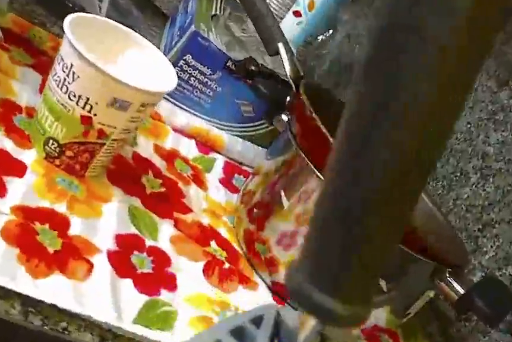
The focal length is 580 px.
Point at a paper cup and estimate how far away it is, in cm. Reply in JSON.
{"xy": [108, 76], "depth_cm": 37.8}
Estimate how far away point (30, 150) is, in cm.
41.5
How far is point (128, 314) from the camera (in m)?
0.340
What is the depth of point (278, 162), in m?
0.478
